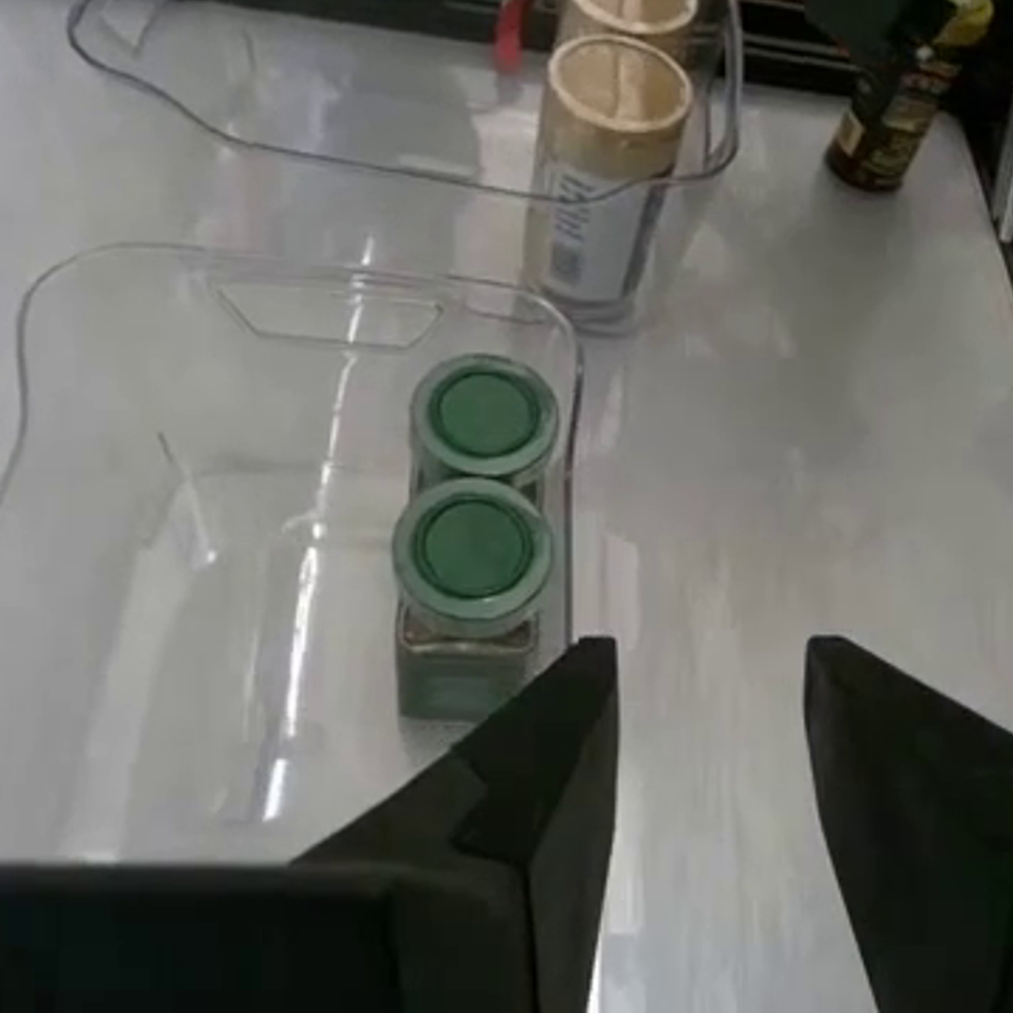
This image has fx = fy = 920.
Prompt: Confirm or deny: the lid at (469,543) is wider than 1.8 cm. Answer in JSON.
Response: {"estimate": true}

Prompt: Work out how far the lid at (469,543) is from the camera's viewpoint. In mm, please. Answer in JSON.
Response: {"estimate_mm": 255}

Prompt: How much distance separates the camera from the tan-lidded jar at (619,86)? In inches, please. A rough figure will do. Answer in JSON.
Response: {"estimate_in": 14}

